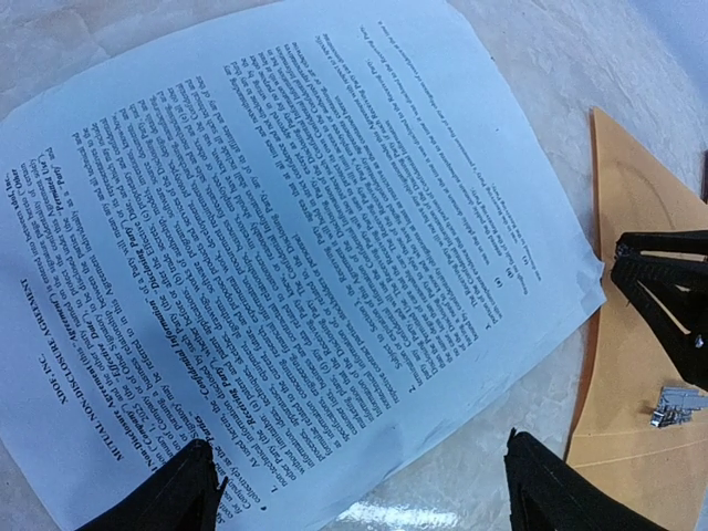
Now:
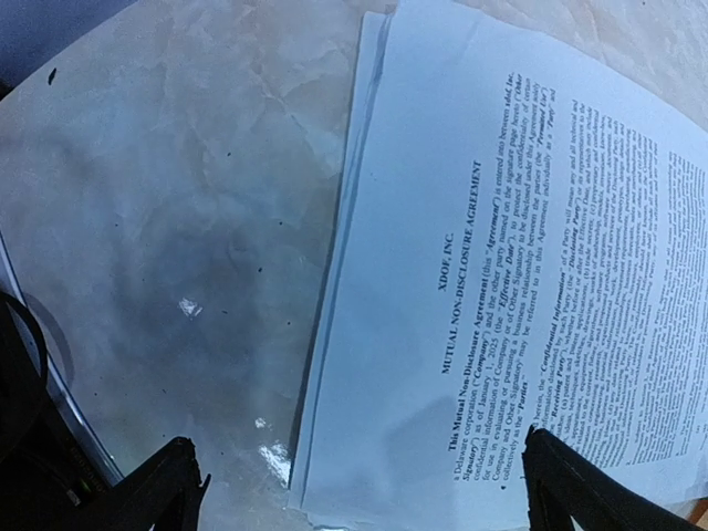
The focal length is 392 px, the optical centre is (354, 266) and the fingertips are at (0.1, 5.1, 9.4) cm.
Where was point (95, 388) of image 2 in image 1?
out of view
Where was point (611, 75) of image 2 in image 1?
[112, 64]
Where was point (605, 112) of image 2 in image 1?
[115, 108]
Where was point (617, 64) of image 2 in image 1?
[121, 38]
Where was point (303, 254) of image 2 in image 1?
out of view
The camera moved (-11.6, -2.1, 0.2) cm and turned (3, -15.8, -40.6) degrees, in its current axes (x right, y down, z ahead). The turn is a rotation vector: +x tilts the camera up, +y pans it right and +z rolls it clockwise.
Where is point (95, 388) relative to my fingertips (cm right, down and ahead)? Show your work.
Match in image 1: out of view, so can't triangulate
Estimated depth: about 12.2 cm
Right of the camera: about -9.9 cm
Down from the camera: about 4.7 cm
Offset = (right, down, depth) - fingertips = (-9.9, 4.7, 12.2) - (0.1, 5.1, 9.4) = (-10.0, -0.4, 2.8) cm
Between the fingers? no
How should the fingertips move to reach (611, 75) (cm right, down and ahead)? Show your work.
Match in image 1: (112, 64)
Lens distortion: too large to triangulate
Estimated depth: about 14.9 cm
Right of the camera: about 12.7 cm
Down from the camera: about -9.5 cm
Offset = (right, down, depth) - fingertips = (12.7, -9.5, 14.9) - (0.1, 5.1, 9.4) = (12.6, -14.6, 5.5) cm
Between the fingers? no
